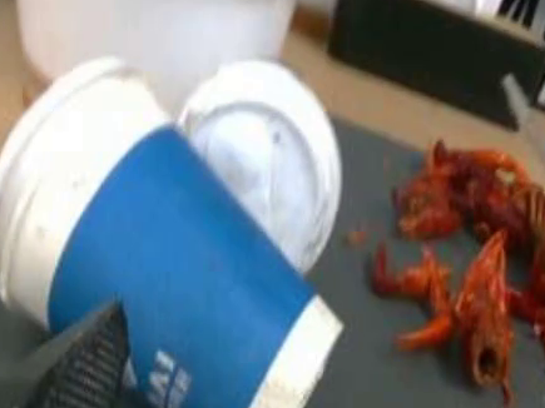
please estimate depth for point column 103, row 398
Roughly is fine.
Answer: Roughly 11cm from the viewpoint.
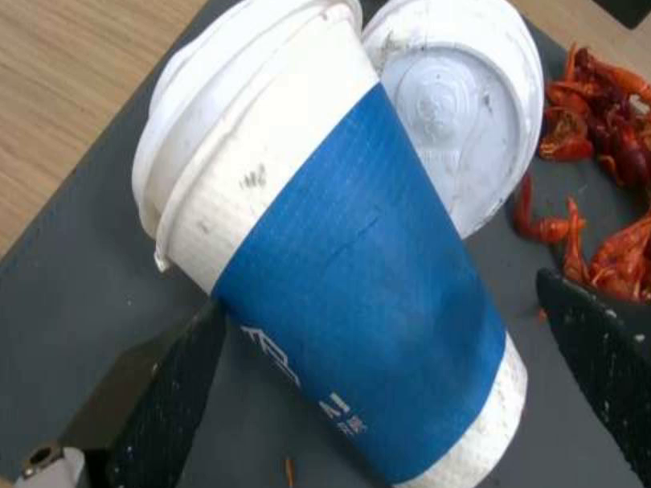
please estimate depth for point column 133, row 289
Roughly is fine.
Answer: Roughly 15cm from the viewpoint.
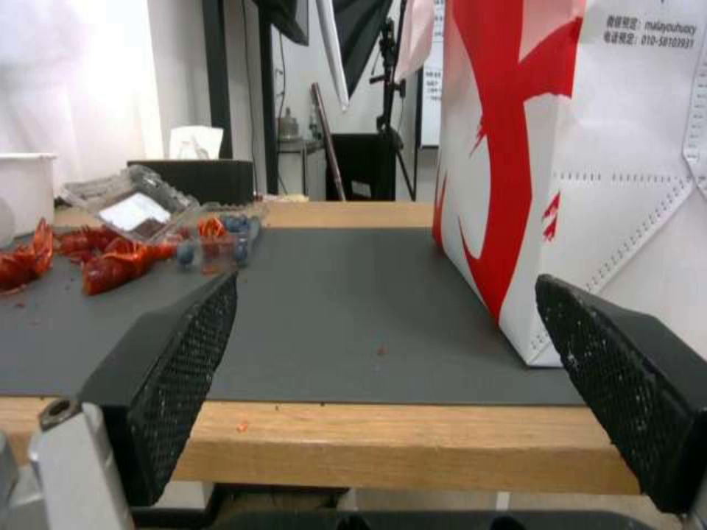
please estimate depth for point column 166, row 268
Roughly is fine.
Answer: Roughly 43cm from the viewpoint.
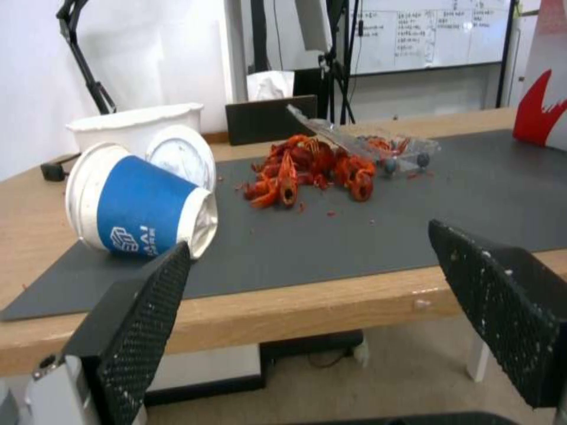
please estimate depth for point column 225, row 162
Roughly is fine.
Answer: Roughly 60cm from the viewpoint.
